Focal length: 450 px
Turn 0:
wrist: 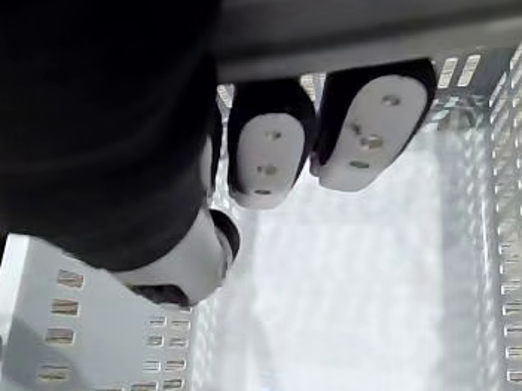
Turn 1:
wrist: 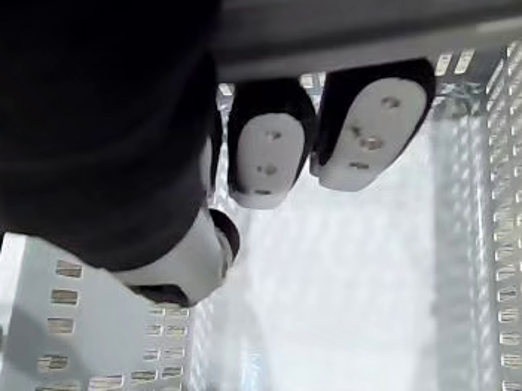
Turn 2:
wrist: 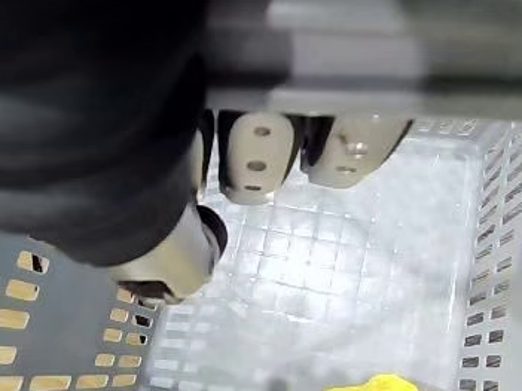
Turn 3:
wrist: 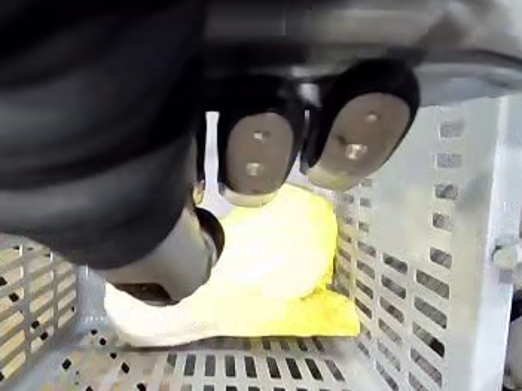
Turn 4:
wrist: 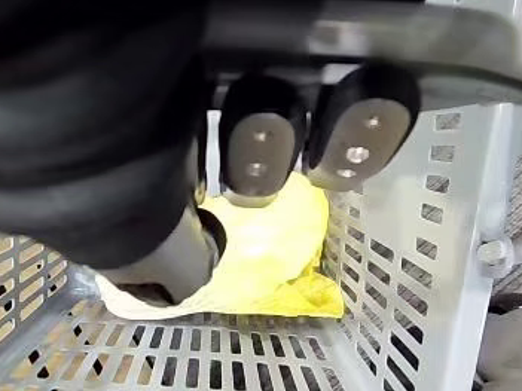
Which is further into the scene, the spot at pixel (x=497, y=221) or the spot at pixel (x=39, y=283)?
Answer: the spot at pixel (x=39, y=283)
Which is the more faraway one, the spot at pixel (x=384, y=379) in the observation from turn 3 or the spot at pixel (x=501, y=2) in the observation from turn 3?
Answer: the spot at pixel (x=384, y=379) in the observation from turn 3
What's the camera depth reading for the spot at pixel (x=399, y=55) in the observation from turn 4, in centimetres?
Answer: 7.5 centimetres
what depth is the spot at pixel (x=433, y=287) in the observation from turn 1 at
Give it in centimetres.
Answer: 33.8 centimetres
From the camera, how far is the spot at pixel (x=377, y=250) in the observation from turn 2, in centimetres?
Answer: 32.9 centimetres
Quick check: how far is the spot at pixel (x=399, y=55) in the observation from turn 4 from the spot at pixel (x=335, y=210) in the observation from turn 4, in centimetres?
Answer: 31.0 centimetres
